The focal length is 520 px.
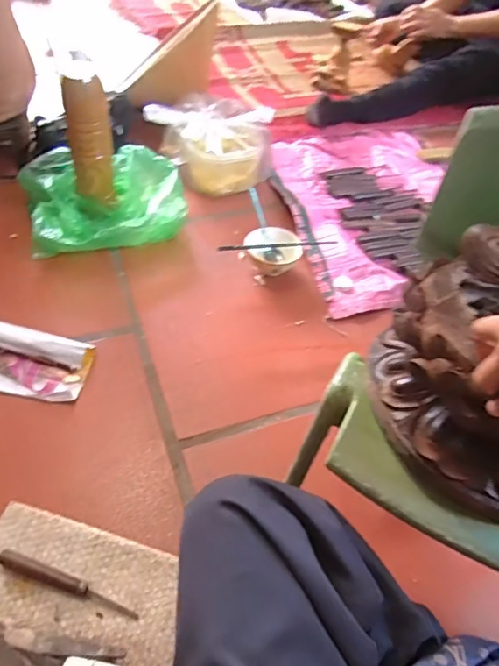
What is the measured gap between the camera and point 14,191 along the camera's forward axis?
3.573ft

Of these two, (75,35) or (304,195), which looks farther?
(75,35)

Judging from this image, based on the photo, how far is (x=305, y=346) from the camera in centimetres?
90.6

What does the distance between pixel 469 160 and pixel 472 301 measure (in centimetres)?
15.3

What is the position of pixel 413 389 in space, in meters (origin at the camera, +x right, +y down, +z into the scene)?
(0.154, 0.053, 0.491)

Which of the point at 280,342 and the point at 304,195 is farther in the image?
the point at 304,195

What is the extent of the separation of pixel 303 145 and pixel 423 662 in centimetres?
111.6

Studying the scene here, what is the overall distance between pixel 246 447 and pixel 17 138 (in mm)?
838

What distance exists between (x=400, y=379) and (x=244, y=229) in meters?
0.651

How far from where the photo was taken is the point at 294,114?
1.383 meters

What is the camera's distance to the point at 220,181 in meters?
1.137

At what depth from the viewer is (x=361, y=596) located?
0.463 metres

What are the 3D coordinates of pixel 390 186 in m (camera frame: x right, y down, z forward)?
(0.323, -0.337, 1.199)

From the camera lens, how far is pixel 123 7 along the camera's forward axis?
1.744m

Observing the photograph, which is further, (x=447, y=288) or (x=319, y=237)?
(x=319, y=237)

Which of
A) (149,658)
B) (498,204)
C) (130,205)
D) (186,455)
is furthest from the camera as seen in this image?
(130,205)

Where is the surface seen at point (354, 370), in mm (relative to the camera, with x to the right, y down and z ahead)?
(113, 40, 558)

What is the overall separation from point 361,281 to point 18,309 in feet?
2.083

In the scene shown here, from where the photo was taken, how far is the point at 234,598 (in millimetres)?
429

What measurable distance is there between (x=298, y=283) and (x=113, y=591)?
1.995 ft

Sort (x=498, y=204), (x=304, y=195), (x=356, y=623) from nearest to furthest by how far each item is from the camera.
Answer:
(x=356, y=623), (x=498, y=204), (x=304, y=195)

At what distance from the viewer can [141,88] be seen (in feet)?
3.786

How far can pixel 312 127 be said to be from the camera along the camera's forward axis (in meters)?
1.321
